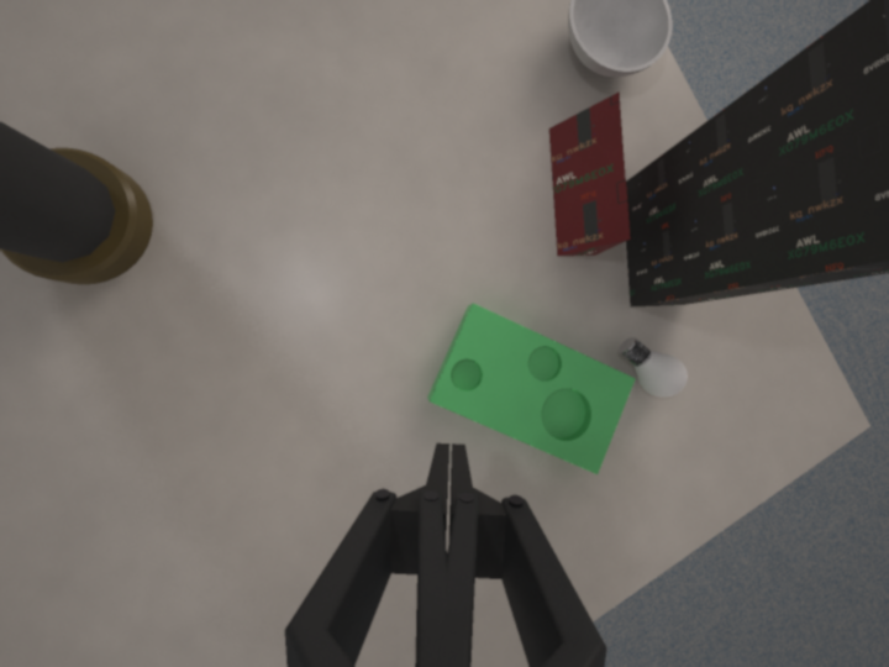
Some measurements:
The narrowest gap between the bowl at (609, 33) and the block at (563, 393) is 205 millimetres.
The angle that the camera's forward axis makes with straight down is 7°.
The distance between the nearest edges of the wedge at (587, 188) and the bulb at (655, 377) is 71 millimetres.
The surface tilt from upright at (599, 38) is 90°.
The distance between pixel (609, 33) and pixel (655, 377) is 287 millimetres.
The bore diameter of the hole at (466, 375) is 23 millimetres.
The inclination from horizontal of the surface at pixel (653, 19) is 61°.
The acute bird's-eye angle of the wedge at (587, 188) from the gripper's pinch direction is 85°.
